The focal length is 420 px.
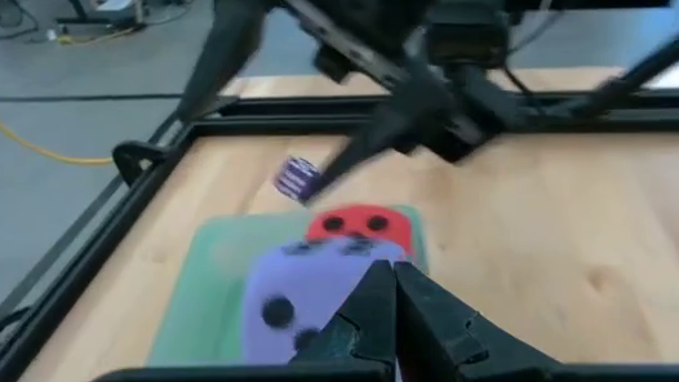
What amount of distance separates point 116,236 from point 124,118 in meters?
2.340

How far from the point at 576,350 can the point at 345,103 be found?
0.399 metres

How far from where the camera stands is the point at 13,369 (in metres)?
0.331

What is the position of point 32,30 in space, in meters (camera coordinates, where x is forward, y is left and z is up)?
(3.921, 2.797, 1.466)

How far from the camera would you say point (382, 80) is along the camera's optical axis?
0.213m

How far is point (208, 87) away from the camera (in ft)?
0.558

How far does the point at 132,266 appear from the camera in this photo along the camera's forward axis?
0.411 metres

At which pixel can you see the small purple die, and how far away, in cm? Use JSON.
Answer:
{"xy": [294, 177], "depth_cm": 18.6}

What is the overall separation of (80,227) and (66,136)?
0.926 meters

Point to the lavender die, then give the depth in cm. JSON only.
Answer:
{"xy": [291, 294], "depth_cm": 19.4}

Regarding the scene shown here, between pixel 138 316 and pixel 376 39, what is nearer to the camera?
pixel 376 39

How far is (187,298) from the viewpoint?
1.214 ft

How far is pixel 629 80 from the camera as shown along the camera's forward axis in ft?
1.481

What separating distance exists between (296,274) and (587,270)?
0.269 meters

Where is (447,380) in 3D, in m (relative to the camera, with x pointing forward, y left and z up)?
(0.062, -0.016, -0.029)

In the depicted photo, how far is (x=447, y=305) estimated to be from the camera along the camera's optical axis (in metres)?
0.078

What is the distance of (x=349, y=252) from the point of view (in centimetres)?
19.7

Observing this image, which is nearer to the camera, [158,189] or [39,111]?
[158,189]

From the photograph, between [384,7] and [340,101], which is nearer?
[384,7]
